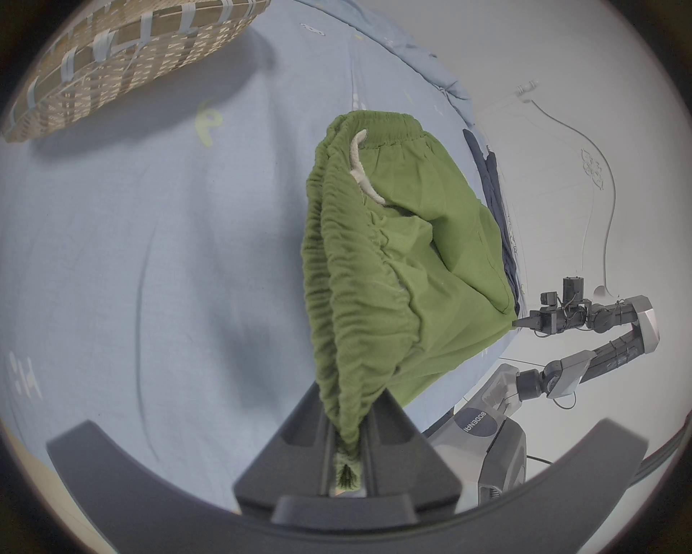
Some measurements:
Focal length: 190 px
Prompt: i need the depth for point (277, 366)
Response: approx. 103 millimetres

Prompt: Could you estimate how far point (248, 339) is from the camera?
Response: approx. 96 millimetres

Prompt: From the camera, how far is point (234, 390)?
Response: approx. 86 millimetres

Prompt: Determine the distance from point (298, 131) to point (277, 366).
Response: approx. 181 millimetres

Prompt: I'd like to know the distance between point (248, 205) and point (500, 187).
Response: approx. 1247 millimetres

Prompt: How much more distant than point (248, 205) is point (432, 130)?
Response: approx. 210 millimetres

